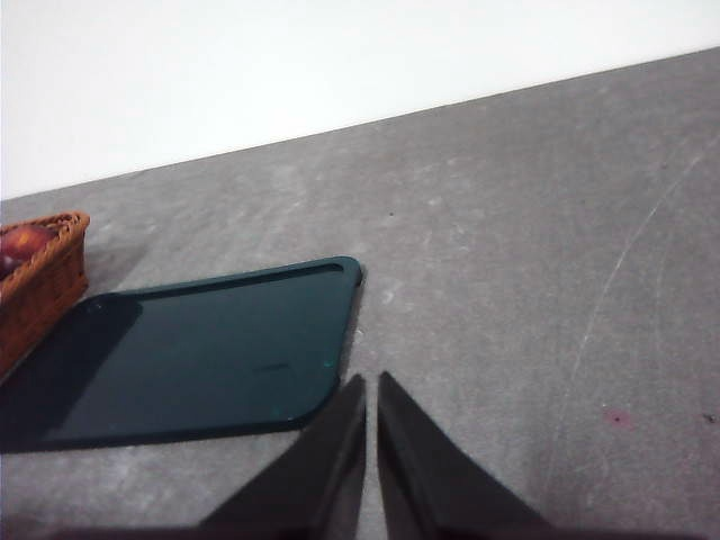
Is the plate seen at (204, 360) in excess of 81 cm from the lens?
no
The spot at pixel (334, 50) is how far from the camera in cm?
around 65.5 cm
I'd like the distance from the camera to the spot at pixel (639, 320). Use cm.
around 28.1 cm
